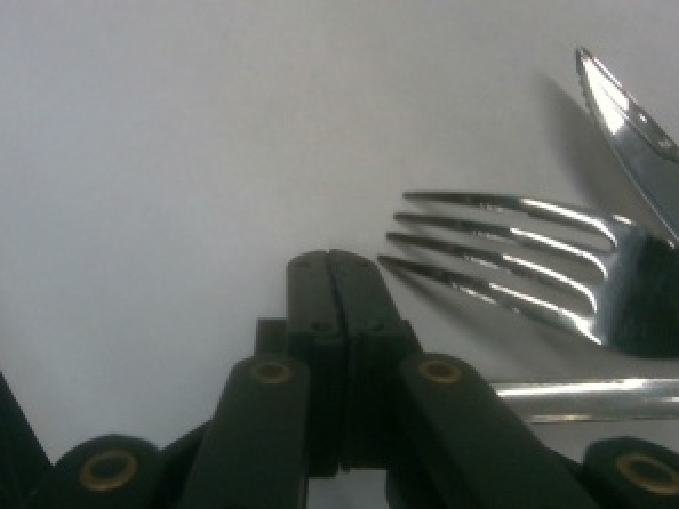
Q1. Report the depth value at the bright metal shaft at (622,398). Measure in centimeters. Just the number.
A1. 8.8

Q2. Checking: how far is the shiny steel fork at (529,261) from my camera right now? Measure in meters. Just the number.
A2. 0.108

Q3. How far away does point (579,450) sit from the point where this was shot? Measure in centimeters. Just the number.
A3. 8.9

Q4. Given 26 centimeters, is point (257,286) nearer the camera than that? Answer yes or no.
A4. yes

